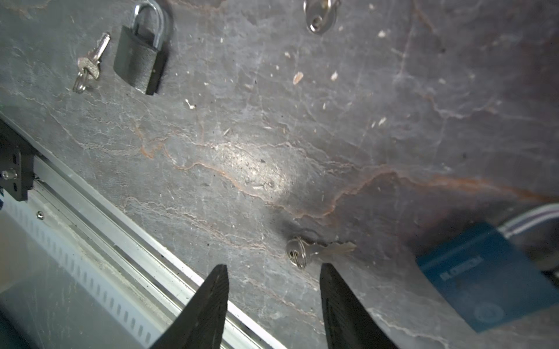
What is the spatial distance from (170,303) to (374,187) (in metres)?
0.202

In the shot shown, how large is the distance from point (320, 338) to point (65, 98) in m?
0.280

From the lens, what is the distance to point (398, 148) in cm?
9.7

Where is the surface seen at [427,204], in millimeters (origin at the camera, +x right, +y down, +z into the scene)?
(76, 18, 97)

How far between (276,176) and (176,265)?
0.125 metres

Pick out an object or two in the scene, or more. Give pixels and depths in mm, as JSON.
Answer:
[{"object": "blue padlock", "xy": [490, 277], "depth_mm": 83}, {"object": "key", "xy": [317, 250], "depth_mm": 120}, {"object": "grey floor", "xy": [363, 120], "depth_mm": 100}]

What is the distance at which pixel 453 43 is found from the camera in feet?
0.273

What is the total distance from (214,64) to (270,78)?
0.127 feet

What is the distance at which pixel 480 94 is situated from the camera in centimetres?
8.3

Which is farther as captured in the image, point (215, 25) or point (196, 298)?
point (215, 25)

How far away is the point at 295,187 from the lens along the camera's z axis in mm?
119

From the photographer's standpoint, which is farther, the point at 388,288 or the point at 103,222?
the point at 103,222

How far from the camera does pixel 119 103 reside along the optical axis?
155 mm

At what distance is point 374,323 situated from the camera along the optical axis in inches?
2.39

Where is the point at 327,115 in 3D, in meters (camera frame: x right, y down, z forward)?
(0.028, -0.026, 0.105)

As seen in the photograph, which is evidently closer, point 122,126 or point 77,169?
point 122,126

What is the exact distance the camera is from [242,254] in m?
0.142

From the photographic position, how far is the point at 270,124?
0.383 ft
